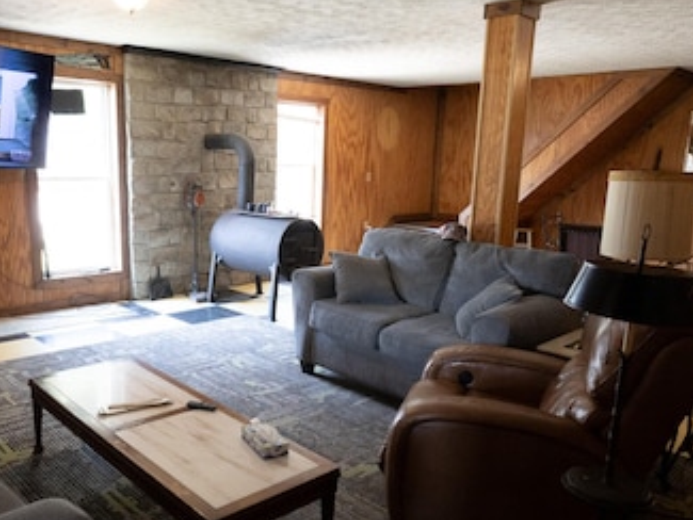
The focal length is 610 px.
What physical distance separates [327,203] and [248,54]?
2.25 metres

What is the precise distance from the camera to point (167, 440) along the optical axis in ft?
6.64

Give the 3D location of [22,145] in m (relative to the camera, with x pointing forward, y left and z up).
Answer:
(4.45, 2.48, 0.87)

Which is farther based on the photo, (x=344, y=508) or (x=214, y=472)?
(x=344, y=508)

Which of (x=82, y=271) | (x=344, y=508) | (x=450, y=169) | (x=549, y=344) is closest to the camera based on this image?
(x=344, y=508)

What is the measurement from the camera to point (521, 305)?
3171 mm

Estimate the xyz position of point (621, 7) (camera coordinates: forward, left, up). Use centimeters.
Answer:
(383, -158, 147)

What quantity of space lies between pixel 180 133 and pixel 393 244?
2.56 metres

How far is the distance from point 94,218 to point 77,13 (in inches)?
74.1

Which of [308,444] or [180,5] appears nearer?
[308,444]

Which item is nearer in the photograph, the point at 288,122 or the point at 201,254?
the point at 201,254

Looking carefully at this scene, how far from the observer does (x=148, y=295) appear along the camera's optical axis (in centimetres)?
547

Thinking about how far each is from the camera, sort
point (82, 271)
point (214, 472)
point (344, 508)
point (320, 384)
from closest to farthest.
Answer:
point (214, 472), point (344, 508), point (320, 384), point (82, 271)

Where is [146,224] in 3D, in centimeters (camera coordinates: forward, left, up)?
(539, 183, 32)

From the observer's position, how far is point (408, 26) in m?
4.45

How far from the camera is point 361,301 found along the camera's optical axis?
3.81 meters

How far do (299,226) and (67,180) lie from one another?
2042 millimetres

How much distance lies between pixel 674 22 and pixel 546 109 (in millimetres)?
3071

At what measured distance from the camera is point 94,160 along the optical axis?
203 inches

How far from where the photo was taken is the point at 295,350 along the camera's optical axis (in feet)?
13.4

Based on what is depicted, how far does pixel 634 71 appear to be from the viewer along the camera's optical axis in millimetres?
6388

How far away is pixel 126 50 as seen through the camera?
506 centimetres

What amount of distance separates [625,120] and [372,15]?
3.65 meters
